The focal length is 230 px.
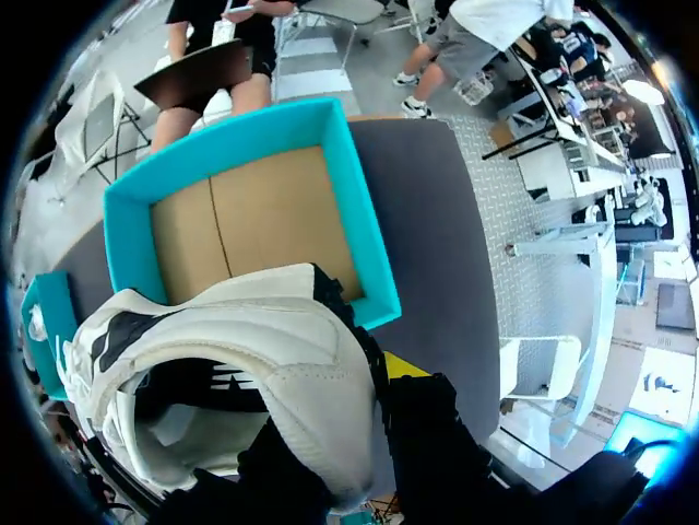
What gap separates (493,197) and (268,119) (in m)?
1.68

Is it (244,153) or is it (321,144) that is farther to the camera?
(321,144)

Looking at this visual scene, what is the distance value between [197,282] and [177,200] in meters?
0.15

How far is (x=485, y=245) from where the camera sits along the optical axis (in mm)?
492

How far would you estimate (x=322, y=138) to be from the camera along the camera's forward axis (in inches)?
13.38

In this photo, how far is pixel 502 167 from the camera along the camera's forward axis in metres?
1.51

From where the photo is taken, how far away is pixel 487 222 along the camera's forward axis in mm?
1461

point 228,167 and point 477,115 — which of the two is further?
point 477,115

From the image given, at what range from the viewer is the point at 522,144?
4.435 feet

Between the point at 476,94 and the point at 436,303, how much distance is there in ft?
5.99

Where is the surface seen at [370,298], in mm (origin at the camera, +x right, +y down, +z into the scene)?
(9, 46, 366)

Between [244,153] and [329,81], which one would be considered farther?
[329,81]

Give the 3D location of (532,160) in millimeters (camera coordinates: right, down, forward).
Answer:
(1419, -924, 1408)

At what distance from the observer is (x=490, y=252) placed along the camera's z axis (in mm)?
1478

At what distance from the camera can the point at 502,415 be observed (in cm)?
142.6

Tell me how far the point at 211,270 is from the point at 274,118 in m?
0.26

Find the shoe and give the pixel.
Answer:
(262,361)

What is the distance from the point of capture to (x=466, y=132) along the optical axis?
1400 mm
